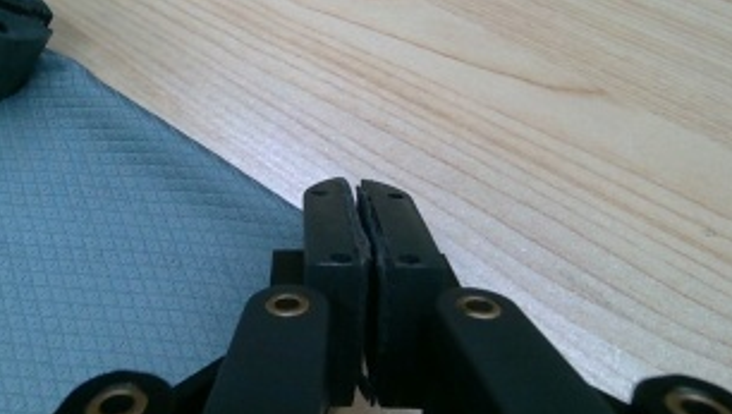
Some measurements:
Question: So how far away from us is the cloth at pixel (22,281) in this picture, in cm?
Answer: 10.3

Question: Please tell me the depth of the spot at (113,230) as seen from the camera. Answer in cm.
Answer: 11.0

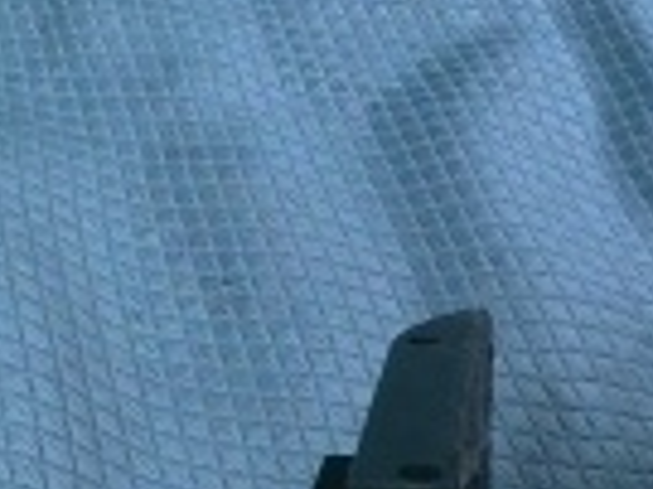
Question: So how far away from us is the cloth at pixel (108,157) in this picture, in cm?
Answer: 14.3

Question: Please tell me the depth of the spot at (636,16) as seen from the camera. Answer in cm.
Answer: 14.6

